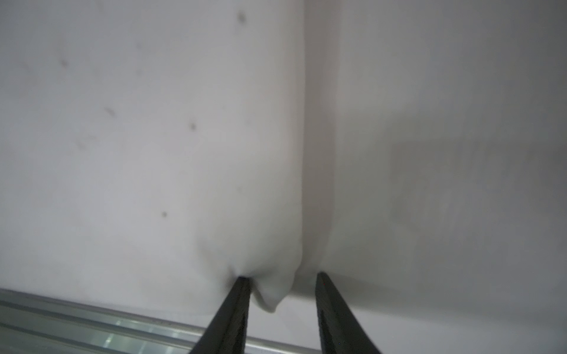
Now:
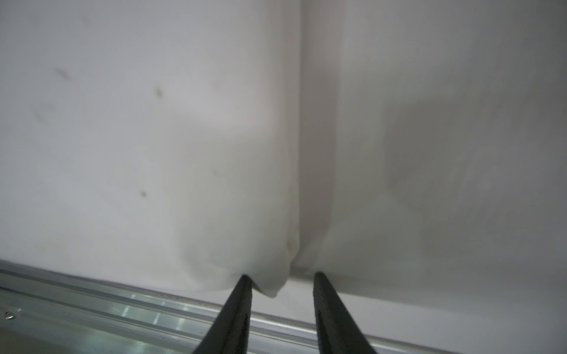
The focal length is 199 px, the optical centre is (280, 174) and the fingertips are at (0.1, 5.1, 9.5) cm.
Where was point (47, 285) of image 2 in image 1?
[30, 314]
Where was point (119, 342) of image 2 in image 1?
out of view
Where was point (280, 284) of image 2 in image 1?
[280, 297]
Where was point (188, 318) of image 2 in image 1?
[177, 346]
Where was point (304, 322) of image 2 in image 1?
[302, 347]
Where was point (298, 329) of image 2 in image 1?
[293, 350]
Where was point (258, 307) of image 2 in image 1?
[253, 331]
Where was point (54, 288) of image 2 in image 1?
[37, 317]
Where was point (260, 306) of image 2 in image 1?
[254, 330]
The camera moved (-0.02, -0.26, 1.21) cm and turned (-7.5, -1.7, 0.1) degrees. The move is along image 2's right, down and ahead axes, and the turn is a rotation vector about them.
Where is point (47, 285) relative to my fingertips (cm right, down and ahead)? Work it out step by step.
Same point in image 1: (30, 314)
Lens distortion: small
Without the rotation = (30, 314) rotated by (7.5, 1.7, -0.1) degrees = (63, 275)
Disparity in x = 63 − 47 = 16 px
Pixels from centre = 63 − 280 = -217 px
Depth = (focal length × move right − pixels from centre × move ahead) ÷ disparity = (199 × (-0.02) − (-217) × 1.21) ÷ 16 = (-3.98 − (-262.57)) ÷ 16 = 258.59 ÷ 16 = 16.2 cm
Right of the camera ≈ -19.1 cm
Down from the camera ≈ 8.5 cm
From the fingertips = (right, down, depth) − fingertips = (-19.1, 8.5, 16.2) − (0.1, 5.1, 9.5) = (-19.2, 3.4, 6.7) cm
Between the fingers? no
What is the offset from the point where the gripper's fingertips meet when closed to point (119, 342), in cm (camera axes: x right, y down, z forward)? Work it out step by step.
Same point in image 1: out of view, so can't triangulate
Depth ≈ 17.5 cm
Right of the camera ≈ -14.3 cm
Down from the camera ≈ 13.9 cm
From the fingertips = (right, down, depth) − fingertips = (-14.3, 13.9, 17.5) − (0.1, 5.1, 9.5) = (-14.4, 8.8, 8.0) cm
Between the fingers? no
